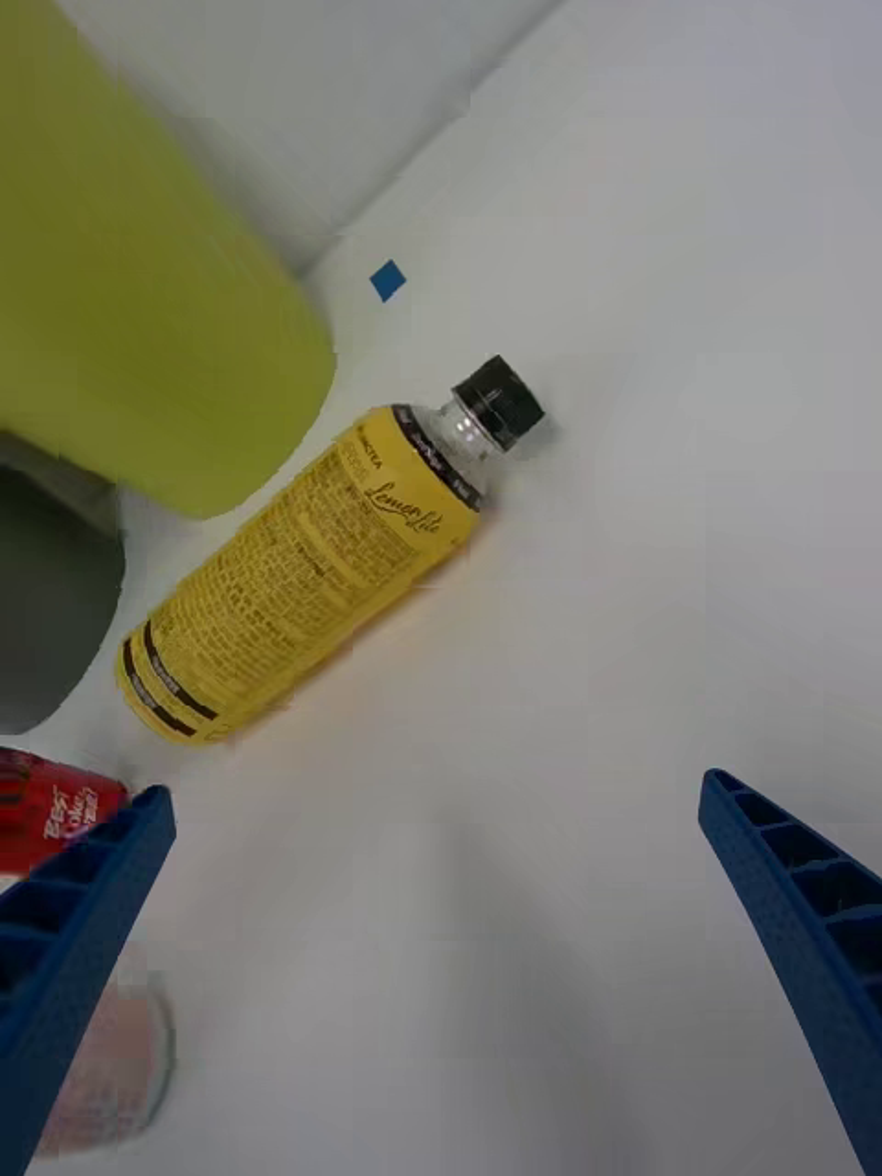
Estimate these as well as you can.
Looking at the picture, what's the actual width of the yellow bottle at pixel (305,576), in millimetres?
60 millimetres
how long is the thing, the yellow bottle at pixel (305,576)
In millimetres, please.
204 millimetres
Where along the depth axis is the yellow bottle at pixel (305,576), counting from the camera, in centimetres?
27.2 centimetres
